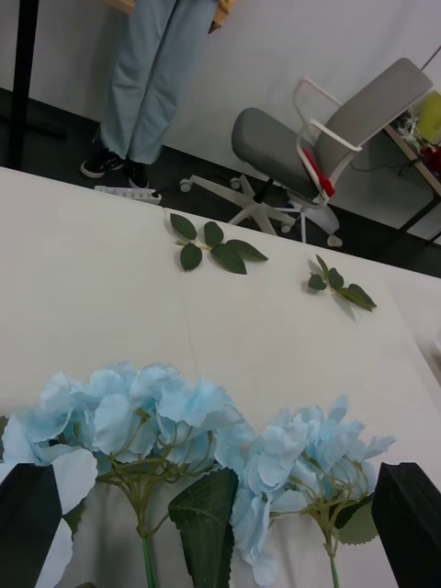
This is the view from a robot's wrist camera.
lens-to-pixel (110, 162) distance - 1.66m
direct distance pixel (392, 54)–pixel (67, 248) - 2.21m
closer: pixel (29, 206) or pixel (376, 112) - pixel (29, 206)
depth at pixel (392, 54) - 1.87m
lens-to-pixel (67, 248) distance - 0.38m
